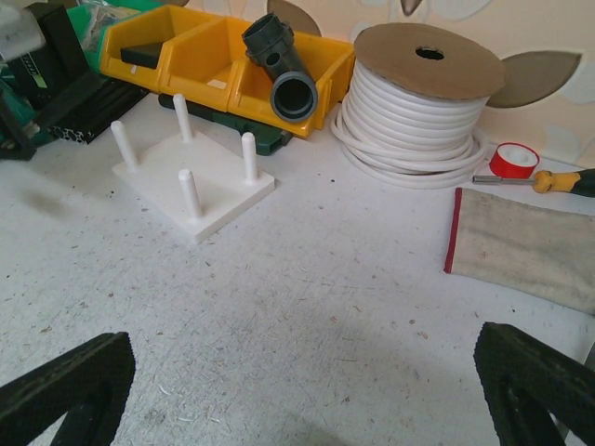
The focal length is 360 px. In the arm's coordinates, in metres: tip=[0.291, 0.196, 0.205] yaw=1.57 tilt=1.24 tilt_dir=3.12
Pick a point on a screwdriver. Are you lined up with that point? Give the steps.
Screwdriver: at (548, 178)
Going straight down, the gripper lands: below the picture
Offset right in the picture: about 0.295 m
Offset up in the picture: about 0.283 m
Picture right, in the arm's axes = (cos(yaw), sin(yaw)) = (cos(1.57), sin(1.57)) = (0.001, 1.000)
Picture up, in the arm's axes = (-sin(yaw), cos(yaw)) = (-1.000, 0.001)
Move = offset right * picture right + offset up * picture up = 0.295 * (0.001, 1.000) + 0.283 * (-1.000, 0.001) = (-0.283, 0.295) m
Target = tip + move = (0.291, 0.196) + (-0.283, 0.295) = (0.008, 0.491) m
Length of the move = sqrt((-0.283)^2 + 0.295^2) = 0.409 m
Lined up (within 0.02 m)? 0.409 >= 0.02, so no
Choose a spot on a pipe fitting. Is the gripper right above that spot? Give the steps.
Pipe fitting: at (284, 65)
Going straight down, the gripper lands: below the picture
Offset right in the picture: about -0.015 m
Offset up in the picture: about 0.388 m
Picture right, in the arm's axes = (cos(yaw), sin(yaw)) = (cos(1.57), sin(1.57)) = (0.001, 1.000)
Picture up, in the arm's axes = (-sin(yaw), cos(yaw)) = (-1.000, 0.001)
Move = offset right * picture right + offset up * picture up = -0.015 * (0.001, 1.000) + 0.388 * (-1.000, 0.001) = (-0.388, -0.015) m
Target = tip + move = (0.291, 0.196) + (-0.388, -0.015) = (-0.097, 0.181) m
Length of the move = sqrt((-0.388)^2 + (-0.015)^2) = 0.388 m
Lined up (within 0.02 m)? 0.388 >= 0.02, so no
